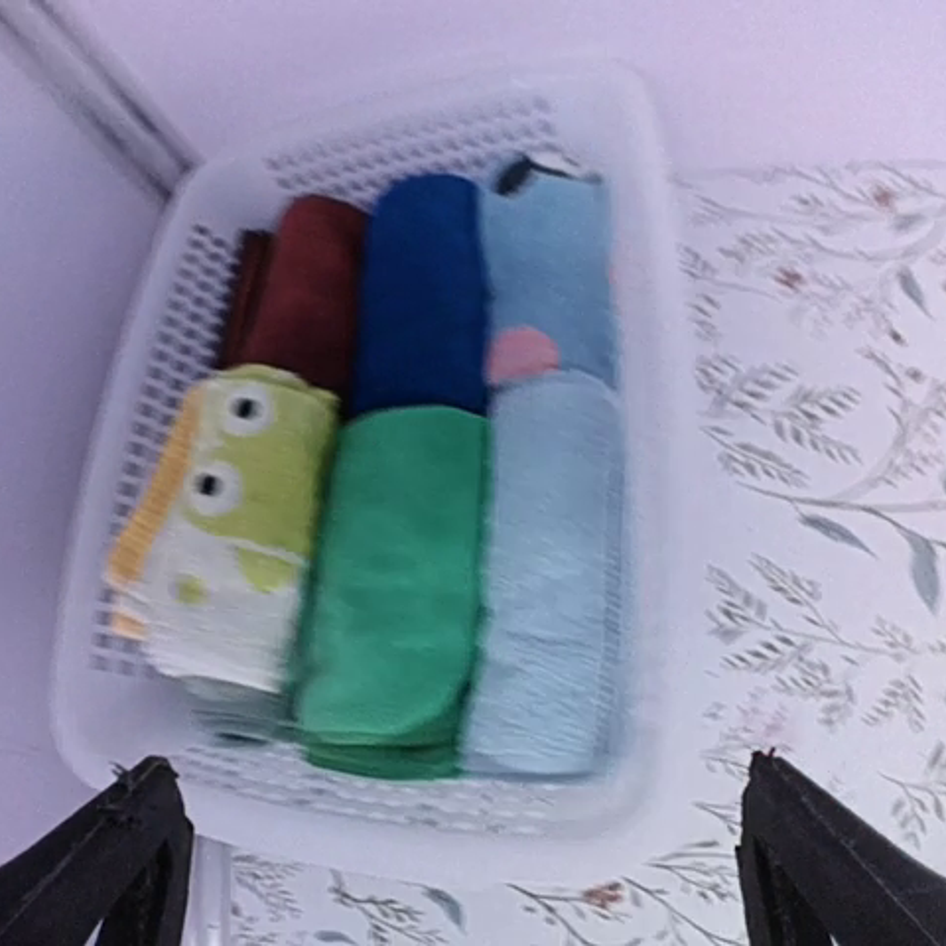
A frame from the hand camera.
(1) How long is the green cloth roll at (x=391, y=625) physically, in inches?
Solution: 5.9 inches
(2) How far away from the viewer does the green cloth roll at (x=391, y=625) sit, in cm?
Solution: 25.2 centimeters
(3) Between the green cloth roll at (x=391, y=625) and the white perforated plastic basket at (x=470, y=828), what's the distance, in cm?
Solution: 8.6 centimeters
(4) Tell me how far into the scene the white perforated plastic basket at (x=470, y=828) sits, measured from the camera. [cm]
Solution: 19.0 centimeters
